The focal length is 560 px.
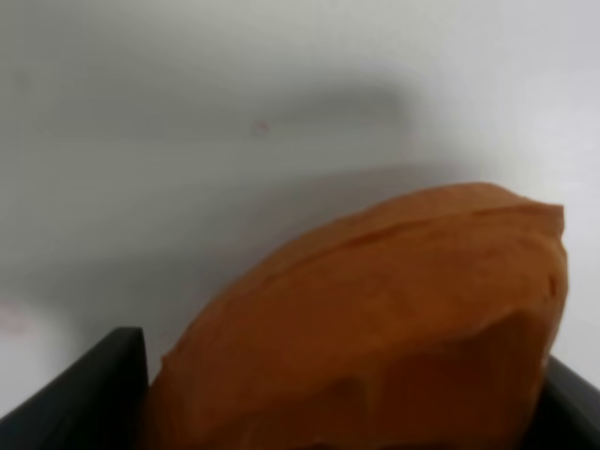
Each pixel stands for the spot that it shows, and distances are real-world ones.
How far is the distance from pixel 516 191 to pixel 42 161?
0.324 feet

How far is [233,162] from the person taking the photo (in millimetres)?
117

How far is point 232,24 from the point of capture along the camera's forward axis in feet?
0.34

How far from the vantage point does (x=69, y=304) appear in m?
0.13

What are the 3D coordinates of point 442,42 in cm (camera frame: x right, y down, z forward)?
(2.7, -3.5, 10.6)

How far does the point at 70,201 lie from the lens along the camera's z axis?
0.397 feet

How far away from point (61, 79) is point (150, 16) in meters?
0.02

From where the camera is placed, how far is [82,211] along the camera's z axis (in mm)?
122

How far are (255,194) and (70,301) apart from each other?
2.01 inches

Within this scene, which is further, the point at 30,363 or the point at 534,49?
the point at 30,363

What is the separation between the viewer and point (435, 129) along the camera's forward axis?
4.48 inches

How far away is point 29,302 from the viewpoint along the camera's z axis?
0.433ft

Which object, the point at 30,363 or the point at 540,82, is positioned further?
the point at 30,363

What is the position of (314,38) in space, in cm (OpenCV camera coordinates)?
(0.3, -3.5, 10.6)

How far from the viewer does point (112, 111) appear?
4.43 inches

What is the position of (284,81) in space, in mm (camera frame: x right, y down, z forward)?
(-3, -29, 110)

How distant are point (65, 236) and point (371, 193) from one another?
0.07 meters

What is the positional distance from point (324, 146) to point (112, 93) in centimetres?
4.3

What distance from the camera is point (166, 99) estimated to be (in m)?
0.11

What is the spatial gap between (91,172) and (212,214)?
26mm
